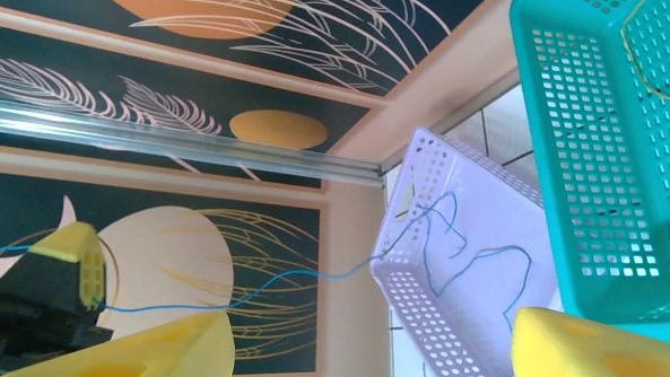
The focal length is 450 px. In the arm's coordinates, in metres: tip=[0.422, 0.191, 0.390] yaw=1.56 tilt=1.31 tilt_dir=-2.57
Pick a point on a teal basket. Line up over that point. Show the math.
Teal basket: pixel (628, 129)
Spot straight below the gripper: right of the image
Gap right in the image ≈ -0.132 m
Gap up in the image ≈ 0.219 m
Image right, in the arm's axes = (cos(yaw), sin(yaw)) = (cos(1.56), sin(1.56)) = (0.011, 1.000)
Image up, in the arm's axes = (-sin(yaw), cos(yaw)) = (-1.000, 0.011)
Move = gap right * image right + gap up * image up = -0.132 * (0.011, 1.000) + 0.219 * (-1.000, 0.011) = (-0.220, -0.130) m
Goal = tip + move = (0.422, 0.191) + (-0.220, -0.130) = (0.202, 0.061) m
Distance to move = sqrt((-0.220)^2 + (-0.130)^2) = 0.256 m
Lined up before the move (within 0.02 m)? 0.256 >= 0.02, so no
